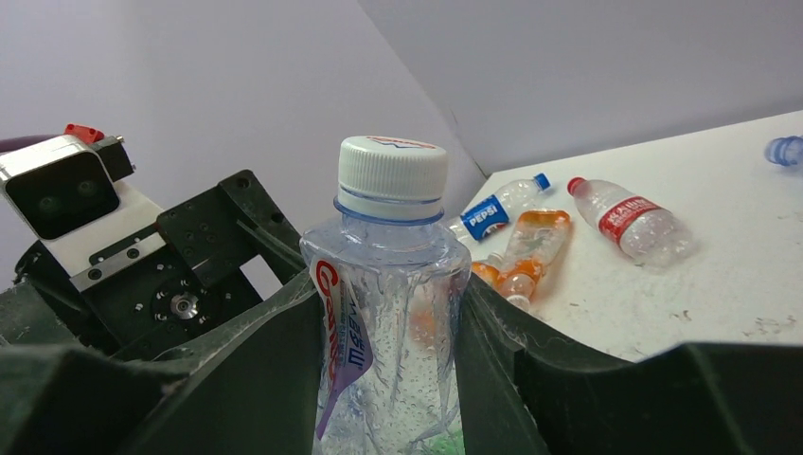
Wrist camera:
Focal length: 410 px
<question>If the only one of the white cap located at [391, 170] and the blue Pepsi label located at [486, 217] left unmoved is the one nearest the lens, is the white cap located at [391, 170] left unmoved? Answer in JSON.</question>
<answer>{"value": "yes"}</answer>
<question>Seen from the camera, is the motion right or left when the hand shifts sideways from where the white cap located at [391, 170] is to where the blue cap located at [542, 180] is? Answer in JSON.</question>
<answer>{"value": "right"}</answer>
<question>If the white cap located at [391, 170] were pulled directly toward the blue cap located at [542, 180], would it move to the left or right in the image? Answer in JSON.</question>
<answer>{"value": "right"}</answer>
